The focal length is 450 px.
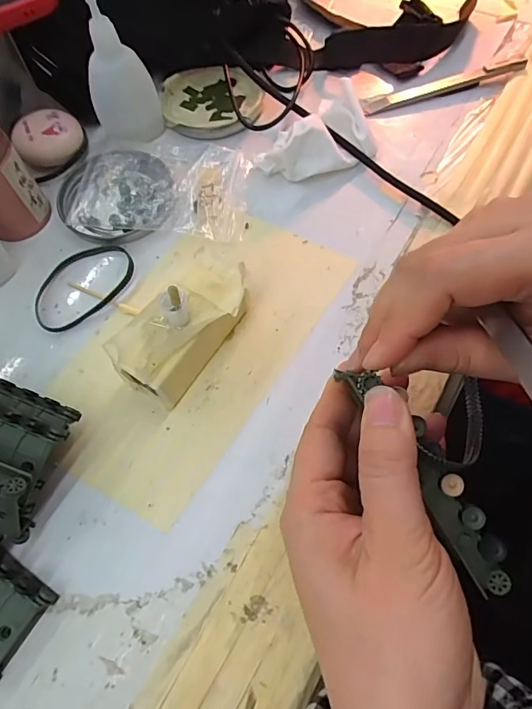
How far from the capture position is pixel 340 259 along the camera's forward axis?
0.951 ft

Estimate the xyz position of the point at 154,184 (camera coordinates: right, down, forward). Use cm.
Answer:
(-7.8, -11.9, 31.6)

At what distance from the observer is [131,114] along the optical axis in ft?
1.063

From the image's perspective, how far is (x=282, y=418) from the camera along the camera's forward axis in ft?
0.809

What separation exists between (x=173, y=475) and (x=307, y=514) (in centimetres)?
9.2

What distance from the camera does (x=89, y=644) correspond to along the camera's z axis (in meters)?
0.206

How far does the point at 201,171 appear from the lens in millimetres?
308

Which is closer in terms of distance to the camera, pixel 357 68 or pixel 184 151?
pixel 184 151

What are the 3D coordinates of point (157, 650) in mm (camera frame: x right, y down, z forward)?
(-49, 133, 203)

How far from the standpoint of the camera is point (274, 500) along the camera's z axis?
0.748 ft

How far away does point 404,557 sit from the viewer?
5.64 inches

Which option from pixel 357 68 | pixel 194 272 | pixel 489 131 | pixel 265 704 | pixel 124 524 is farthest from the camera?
pixel 357 68

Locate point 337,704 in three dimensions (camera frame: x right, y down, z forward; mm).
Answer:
(23, 114, 146)

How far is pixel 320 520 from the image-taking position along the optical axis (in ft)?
0.550

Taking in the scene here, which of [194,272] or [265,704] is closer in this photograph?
[265,704]

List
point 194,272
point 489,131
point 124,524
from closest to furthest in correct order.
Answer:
point 124,524 < point 194,272 < point 489,131

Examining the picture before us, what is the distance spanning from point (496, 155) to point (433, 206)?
66 mm

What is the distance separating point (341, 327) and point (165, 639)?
183 millimetres

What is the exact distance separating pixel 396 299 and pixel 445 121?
0.804ft

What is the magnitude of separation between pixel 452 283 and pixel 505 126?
0.245m

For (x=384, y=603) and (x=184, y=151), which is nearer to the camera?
(x=384, y=603)

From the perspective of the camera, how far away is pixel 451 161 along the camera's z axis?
1.039 ft

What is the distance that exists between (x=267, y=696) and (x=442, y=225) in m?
0.272
